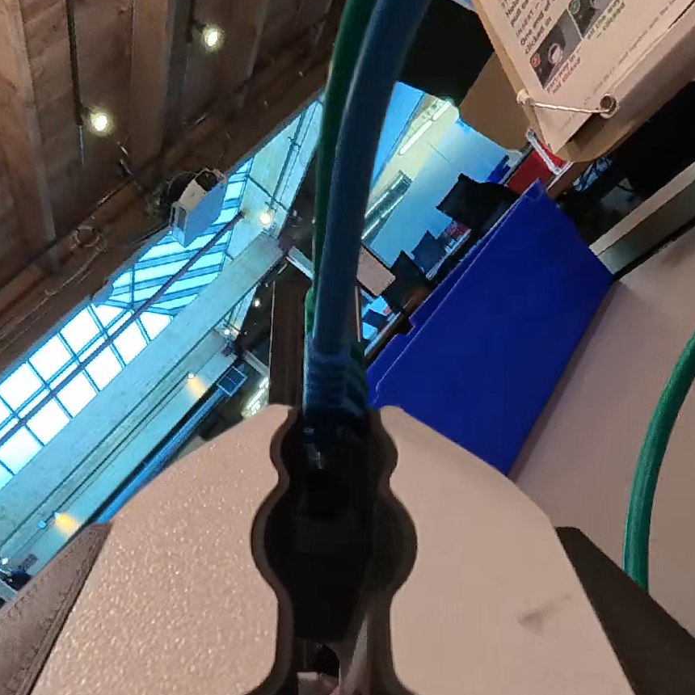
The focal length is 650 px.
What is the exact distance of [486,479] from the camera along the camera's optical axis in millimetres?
102

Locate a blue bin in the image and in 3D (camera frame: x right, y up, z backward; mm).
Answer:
(482, 334), at (93, 2, -453)

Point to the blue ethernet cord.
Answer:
(390, 31)

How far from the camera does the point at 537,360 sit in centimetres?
47.1

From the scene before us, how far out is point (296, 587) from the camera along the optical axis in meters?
0.142

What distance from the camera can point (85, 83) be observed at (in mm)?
4931

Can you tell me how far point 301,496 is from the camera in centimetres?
13.2

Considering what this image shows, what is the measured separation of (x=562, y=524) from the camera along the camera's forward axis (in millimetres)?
297

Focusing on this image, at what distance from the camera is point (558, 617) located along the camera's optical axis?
0.076 m
